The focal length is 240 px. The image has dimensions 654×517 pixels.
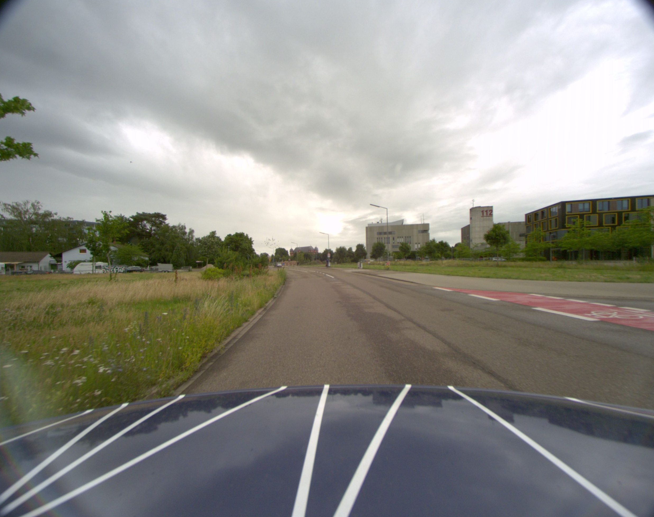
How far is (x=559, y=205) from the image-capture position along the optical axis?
6537 centimetres

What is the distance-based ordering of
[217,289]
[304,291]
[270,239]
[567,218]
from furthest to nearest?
[567,218]
[270,239]
[304,291]
[217,289]

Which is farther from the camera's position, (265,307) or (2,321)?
(265,307)

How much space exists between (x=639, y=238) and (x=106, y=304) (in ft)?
132

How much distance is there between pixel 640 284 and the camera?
11.3 metres

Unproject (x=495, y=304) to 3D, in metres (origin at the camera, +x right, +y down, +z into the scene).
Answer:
(5.60, 1.55, 8.00)

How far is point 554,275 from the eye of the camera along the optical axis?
1725cm

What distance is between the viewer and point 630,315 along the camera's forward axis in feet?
19.9

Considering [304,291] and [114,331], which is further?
[304,291]

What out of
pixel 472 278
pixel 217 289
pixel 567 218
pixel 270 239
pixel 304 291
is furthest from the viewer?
pixel 567 218

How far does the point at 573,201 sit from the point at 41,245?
5698 inches

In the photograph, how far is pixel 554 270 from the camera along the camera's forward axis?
23772 millimetres

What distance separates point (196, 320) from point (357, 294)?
7.90m

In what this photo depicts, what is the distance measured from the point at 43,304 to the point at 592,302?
61.4 ft

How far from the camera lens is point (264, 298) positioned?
9.75 m

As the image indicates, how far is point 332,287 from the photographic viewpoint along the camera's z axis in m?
15.1

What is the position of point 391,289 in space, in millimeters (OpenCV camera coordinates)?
(3496, 1715, 13113)

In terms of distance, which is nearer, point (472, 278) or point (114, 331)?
point (114, 331)

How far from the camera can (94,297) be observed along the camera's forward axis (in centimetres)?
933

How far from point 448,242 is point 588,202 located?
50.8 meters

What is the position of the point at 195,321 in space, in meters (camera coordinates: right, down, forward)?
(-2.96, 1.41, 5.38)

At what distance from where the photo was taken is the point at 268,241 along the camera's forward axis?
49809mm

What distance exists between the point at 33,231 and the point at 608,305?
110m
